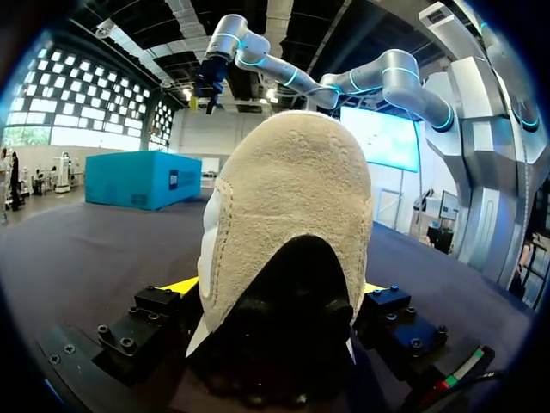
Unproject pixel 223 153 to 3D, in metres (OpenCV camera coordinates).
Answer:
(-1.741, -1.972, 5.898)

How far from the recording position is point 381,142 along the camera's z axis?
1658 mm

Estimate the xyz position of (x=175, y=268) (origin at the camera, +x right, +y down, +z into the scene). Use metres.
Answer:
(-0.099, 0.059, 0.158)

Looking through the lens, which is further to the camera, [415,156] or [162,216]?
[415,156]

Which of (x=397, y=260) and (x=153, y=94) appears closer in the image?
(x=397, y=260)

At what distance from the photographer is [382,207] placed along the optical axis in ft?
9.865

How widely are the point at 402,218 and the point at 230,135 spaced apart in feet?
18.486

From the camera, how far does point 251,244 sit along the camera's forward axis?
0.050m

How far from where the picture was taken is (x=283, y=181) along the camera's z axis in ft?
0.165

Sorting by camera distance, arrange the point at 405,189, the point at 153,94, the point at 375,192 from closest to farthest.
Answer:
1. the point at 405,189
2. the point at 375,192
3. the point at 153,94

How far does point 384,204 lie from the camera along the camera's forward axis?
298.1cm

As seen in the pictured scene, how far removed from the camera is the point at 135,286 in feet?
0.371

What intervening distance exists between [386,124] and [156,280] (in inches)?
89.52

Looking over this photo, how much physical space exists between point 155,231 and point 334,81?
80.9 cm

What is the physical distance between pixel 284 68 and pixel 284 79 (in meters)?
0.052

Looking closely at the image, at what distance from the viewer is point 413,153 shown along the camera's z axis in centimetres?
153.5

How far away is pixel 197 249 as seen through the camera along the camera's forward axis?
214mm

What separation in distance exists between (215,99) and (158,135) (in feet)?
21.661

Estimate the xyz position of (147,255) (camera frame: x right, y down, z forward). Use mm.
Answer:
(-145, 51, 169)

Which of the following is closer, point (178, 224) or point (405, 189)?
point (178, 224)

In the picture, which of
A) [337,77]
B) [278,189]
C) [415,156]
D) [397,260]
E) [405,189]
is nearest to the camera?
[278,189]

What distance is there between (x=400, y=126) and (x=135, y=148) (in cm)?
688.5

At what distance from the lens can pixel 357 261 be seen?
52 millimetres
